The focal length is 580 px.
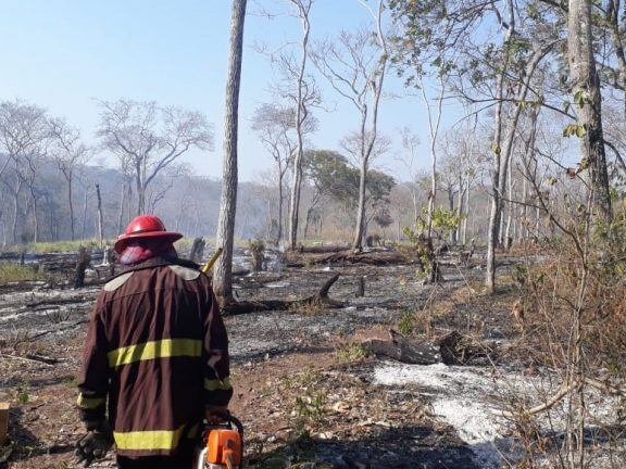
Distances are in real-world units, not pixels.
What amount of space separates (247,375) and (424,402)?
7.23 ft

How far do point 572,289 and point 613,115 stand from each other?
1774 centimetres

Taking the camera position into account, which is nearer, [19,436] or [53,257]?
[19,436]

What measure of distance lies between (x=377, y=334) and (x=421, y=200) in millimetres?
62987

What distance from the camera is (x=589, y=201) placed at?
294 cm

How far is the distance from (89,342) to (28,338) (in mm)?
6621

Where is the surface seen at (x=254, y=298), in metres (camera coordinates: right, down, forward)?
(-1.28, 1.40, 12.72)

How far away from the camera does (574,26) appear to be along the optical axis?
600 cm

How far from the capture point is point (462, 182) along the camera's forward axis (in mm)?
42861

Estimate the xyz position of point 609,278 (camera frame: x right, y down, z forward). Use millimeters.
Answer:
(2259, 336, 4585)

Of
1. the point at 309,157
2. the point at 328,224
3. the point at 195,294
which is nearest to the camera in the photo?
the point at 195,294

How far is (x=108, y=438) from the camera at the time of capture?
2.73 meters

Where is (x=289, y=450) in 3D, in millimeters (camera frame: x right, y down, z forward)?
(-159, 1446, 3894)

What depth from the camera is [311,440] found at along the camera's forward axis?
13.3 feet

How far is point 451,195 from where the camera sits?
150ft

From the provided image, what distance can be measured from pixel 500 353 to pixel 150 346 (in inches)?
134

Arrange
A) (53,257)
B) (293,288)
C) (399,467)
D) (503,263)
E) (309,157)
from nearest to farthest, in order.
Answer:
(399,467), (293,288), (503,263), (53,257), (309,157)

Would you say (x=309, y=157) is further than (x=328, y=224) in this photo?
No

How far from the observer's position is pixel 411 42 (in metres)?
10.6

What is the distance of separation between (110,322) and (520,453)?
2.82m

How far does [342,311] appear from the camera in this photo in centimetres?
1048

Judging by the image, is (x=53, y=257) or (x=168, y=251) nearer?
(x=168, y=251)

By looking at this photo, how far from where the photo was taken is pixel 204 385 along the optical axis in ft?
8.89
